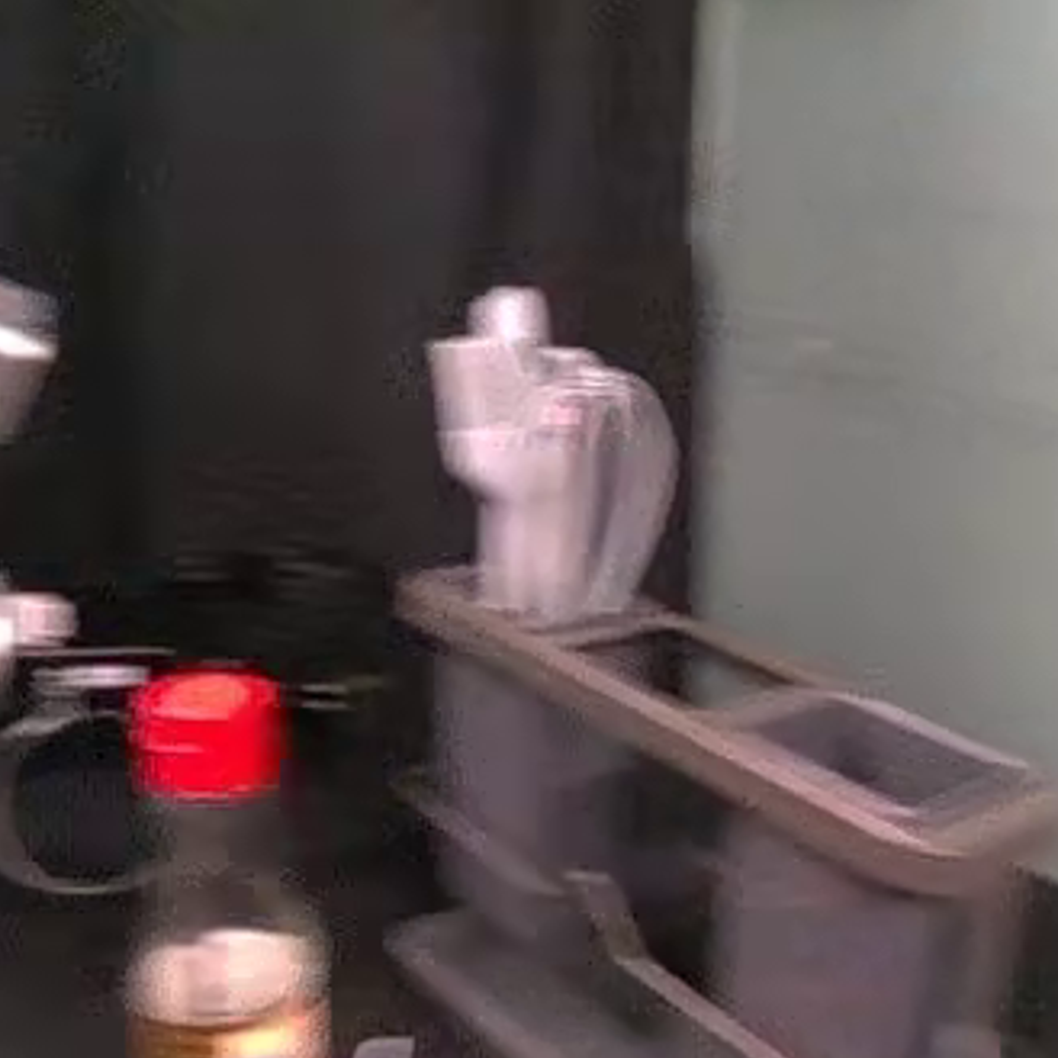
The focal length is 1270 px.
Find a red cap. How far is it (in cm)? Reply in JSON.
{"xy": [207, 731], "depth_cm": 31.1}
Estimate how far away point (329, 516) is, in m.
1.02
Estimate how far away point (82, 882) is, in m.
0.53
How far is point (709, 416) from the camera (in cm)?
109.1
